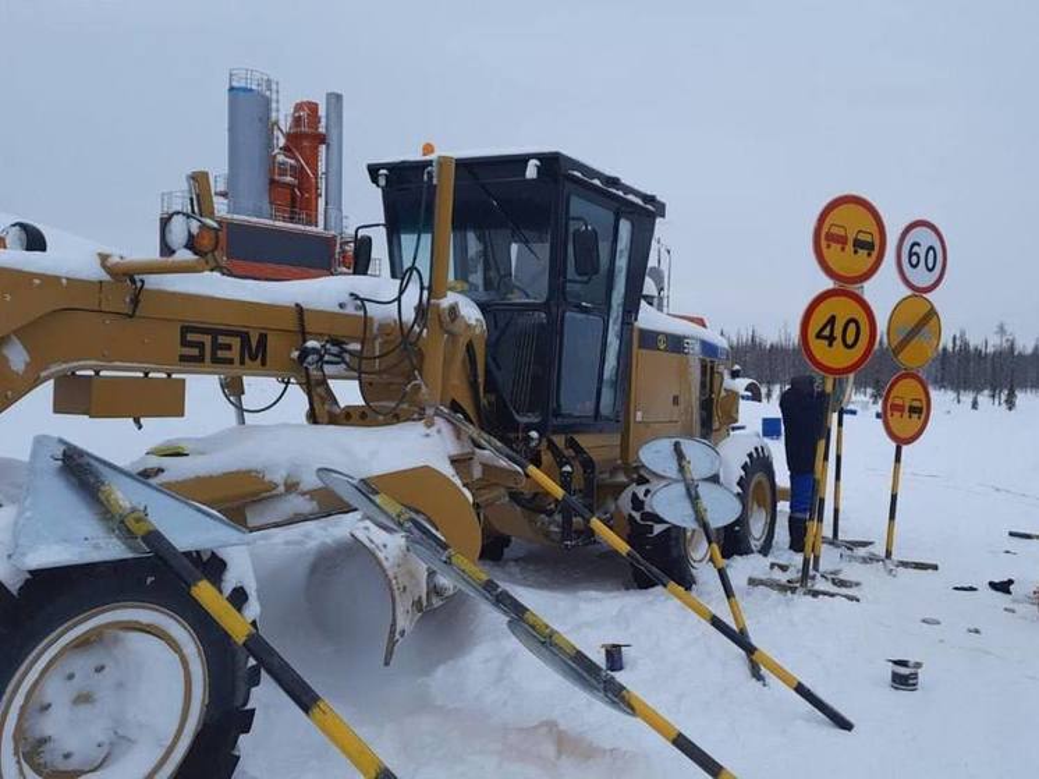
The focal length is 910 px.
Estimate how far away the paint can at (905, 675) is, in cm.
443.8
